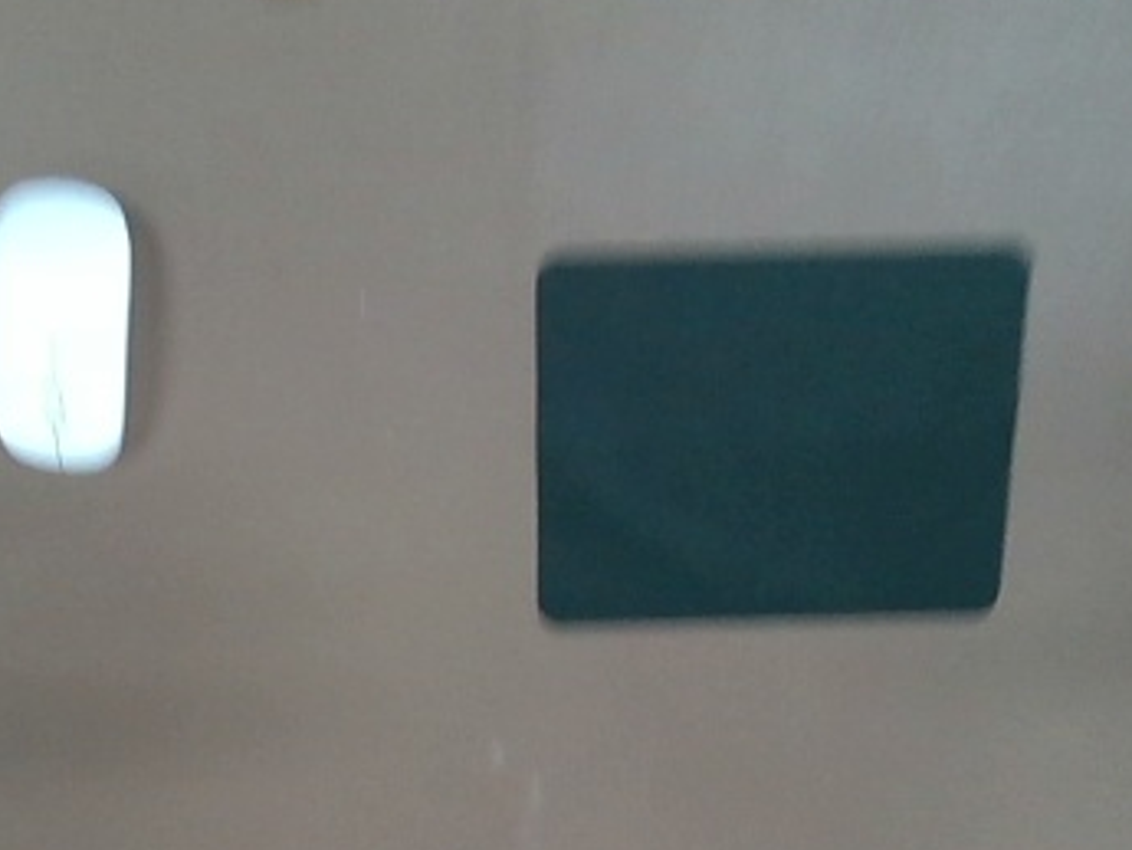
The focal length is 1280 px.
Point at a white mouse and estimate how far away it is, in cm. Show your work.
Location: (54, 237)
Endpoints: (57, 178), (57, 470)
Apparent span = 470 - 178 = 292 px
Physical span ≈ 12.0 cm
Distance = focal length * physical span / apparent span = 1280 * 12.0 / 292 = 52.6 cm
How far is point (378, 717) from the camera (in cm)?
58.6
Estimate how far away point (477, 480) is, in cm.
55.4
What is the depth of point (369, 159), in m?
0.515
